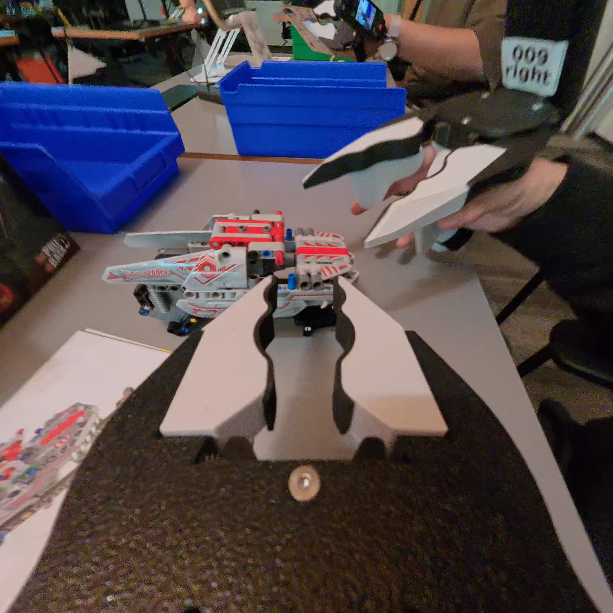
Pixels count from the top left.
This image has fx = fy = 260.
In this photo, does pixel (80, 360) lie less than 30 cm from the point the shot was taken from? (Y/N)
Y
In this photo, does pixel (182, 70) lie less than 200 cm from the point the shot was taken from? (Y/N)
N
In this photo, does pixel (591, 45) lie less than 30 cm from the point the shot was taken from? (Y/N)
Y
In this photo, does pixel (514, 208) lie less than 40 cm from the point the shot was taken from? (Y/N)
Y
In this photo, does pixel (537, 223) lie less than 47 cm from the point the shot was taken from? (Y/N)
Y
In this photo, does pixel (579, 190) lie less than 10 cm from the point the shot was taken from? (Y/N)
N
